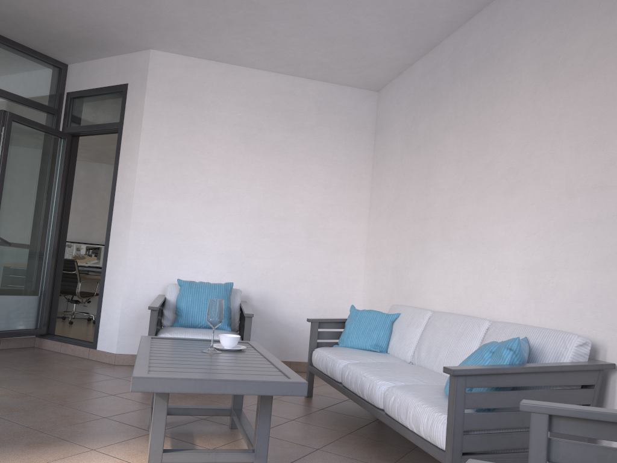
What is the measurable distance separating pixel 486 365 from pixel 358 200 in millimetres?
3323

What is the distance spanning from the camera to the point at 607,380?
2431mm

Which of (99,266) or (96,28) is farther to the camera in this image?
(99,266)

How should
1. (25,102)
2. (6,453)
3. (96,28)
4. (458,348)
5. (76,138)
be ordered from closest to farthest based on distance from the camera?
1. (6,453)
2. (458,348)
3. (96,28)
4. (25,102)
5. (76,138)

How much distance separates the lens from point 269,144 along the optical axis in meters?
5.23

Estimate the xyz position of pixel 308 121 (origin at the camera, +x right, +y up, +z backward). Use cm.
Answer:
(0, 110, -535)

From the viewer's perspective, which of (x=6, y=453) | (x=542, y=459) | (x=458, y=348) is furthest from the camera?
(x=458, y=348)

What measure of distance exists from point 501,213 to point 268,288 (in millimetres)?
2497

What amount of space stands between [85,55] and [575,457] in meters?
5.34

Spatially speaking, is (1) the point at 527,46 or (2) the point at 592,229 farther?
(1) the point at 527,46

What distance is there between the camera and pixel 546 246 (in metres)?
2.90

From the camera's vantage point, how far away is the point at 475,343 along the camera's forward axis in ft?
9.94

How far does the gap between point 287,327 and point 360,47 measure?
8.69 feet

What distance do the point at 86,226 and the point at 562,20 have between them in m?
8.26

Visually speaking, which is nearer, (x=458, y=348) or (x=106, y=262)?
(x=458, y=348)

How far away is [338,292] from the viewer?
17.5 ft

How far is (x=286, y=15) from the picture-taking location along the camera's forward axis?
162 inches

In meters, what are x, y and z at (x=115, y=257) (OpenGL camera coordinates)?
(-1.76, -0.23, -4.88)

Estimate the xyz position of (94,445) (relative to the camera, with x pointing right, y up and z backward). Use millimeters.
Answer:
(-1054, -1054, -2628)

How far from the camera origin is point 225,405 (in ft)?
12.0

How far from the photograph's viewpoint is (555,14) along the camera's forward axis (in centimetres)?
303

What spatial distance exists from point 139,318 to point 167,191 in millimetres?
1177

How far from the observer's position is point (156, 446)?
2276 mm
